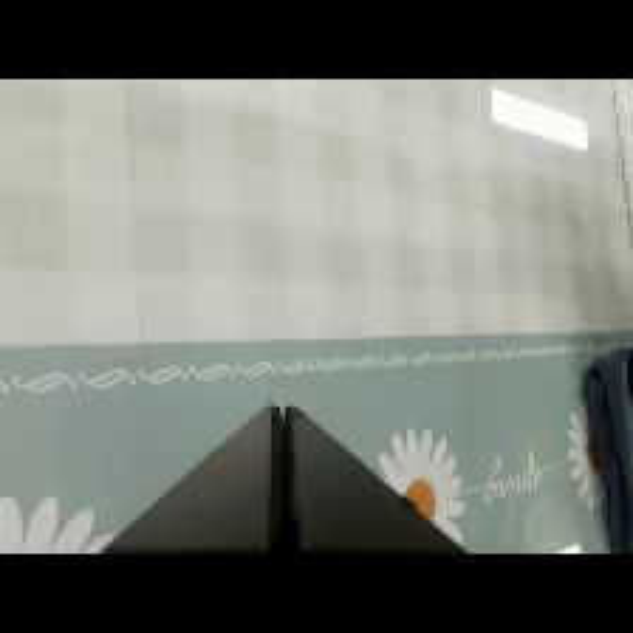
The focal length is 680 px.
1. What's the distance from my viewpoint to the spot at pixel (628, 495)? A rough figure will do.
70 cm
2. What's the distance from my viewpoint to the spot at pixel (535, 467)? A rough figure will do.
64 cm
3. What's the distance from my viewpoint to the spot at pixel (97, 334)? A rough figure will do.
36 cm
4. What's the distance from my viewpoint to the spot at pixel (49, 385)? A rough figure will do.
34 cm
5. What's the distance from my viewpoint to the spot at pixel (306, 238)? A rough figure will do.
47 cm
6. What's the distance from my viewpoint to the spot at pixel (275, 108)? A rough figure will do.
47 cm
